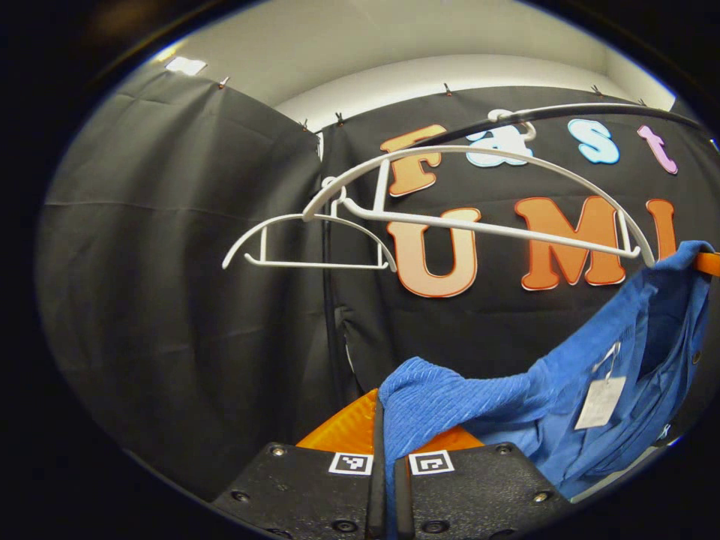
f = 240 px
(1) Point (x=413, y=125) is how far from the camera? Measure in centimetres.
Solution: 83.5 centimetres
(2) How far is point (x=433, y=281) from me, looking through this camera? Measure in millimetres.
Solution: 779 millimetres
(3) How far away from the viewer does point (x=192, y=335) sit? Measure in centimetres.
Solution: 47.2 centimetres
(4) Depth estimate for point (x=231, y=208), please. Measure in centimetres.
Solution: 65.6 centimetres
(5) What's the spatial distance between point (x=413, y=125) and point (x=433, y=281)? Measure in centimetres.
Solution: 75.2 centimetres
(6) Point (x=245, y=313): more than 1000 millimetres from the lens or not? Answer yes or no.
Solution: No
